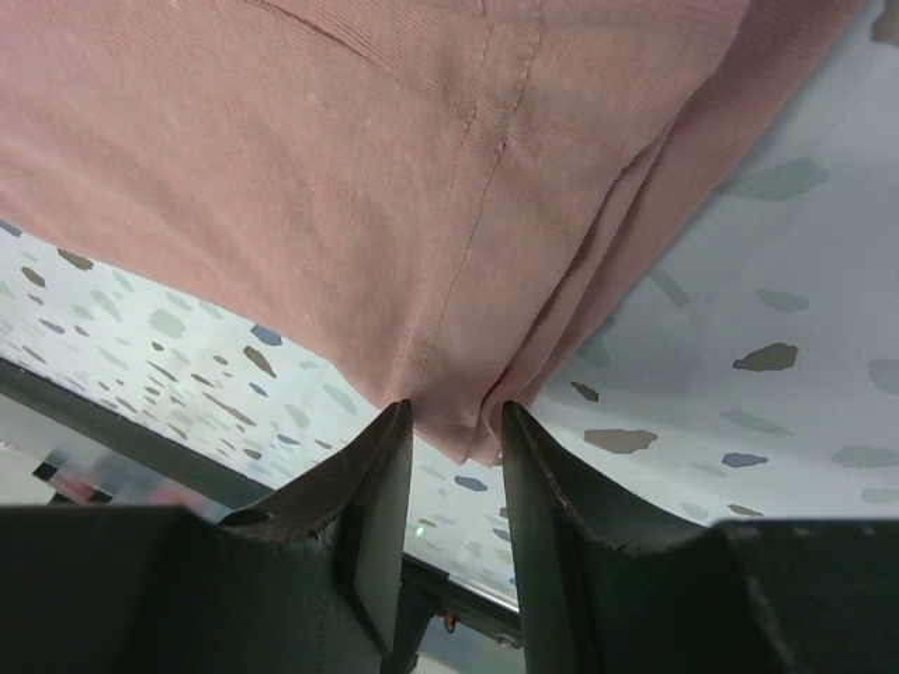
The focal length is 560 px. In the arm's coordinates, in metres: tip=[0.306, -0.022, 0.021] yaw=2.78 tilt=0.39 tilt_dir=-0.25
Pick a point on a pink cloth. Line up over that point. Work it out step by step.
Pink cloth: at (426, 188)
Going straight down, the gripper lands at: (458, 405)
Gap right in the picture ≈ -0.009 m
Gap up in the picture ≈ 0.064 m
Picture right, in the arm's axes = (cos(yaw), sin(yaw)) = (cos(2.78), sin(2.78)) = (-0.935, 0.354)
Picture up, in the arm's axes = (-sin(yaw), cos(yaw)) = (-0.354, -0.935)
Move = gap right × picture right + gap up × picture up = -0.009 × (-0.935, 0.354) + 0.064 × (-0.354, -0.935) = (-0.014, -0.063) m
Goal = tip + move = (0.306, -0.022) + (-0.014, -0.063) = (0.292, -0.085) m
Length of the move = √((-0.014)² + (-0.063)²) = 0.065 m
Lined up already (within 0.02 m)? 0.065 ≥ 0.02, so no
